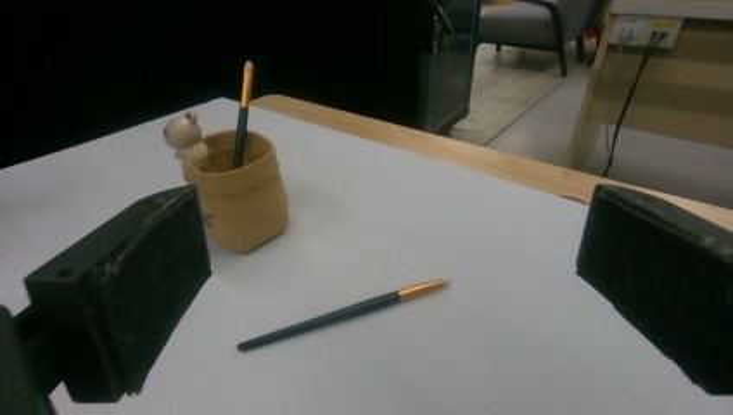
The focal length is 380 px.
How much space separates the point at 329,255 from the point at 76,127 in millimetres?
1005

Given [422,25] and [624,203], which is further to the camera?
[422,25]

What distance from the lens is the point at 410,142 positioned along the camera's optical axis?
0.513 metres

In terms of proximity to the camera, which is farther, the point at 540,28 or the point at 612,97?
the point at 540,28

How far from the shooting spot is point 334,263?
0.295 metres

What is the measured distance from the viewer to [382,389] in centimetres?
20.9

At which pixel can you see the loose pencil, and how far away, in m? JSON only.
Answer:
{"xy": [341, 315], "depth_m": 0.247}

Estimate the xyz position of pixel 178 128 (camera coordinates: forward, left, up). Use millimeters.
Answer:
(275, 137, 58)

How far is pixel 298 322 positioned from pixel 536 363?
14.9 cm

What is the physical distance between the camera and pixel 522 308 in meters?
0.251

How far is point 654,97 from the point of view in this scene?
4.017 ft

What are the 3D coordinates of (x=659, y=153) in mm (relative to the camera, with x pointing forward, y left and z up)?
(1838, -1448, 268)

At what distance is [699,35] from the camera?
1.088 metres

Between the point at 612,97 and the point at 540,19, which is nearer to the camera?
the point at 612,97

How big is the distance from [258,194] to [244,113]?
76 millimetres

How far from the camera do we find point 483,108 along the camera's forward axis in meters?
2.464

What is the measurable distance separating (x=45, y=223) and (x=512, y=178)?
48.0 cm

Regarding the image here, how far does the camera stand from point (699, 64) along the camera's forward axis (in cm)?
111.7
